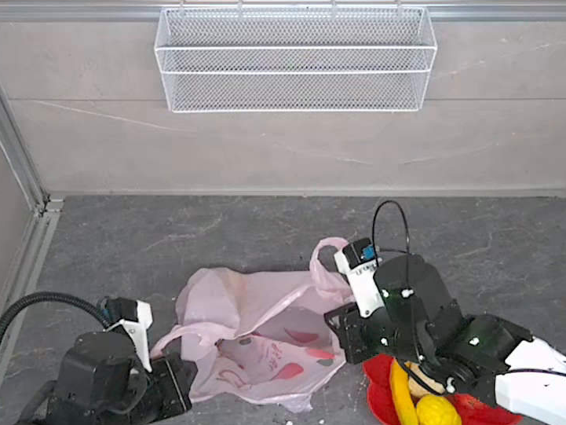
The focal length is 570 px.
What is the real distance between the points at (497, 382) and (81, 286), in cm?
79.8
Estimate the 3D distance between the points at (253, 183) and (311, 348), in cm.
51.9
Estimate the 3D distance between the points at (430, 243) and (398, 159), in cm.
19.7
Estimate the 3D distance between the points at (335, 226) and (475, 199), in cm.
31.5
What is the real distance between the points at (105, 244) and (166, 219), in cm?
13.2
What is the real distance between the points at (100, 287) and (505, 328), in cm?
75.8
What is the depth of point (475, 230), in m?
1.184
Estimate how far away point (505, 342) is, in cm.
56.9
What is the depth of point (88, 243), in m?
1.153
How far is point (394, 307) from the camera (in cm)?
61.6
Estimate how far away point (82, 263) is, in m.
1.116
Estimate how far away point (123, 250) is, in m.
1.141
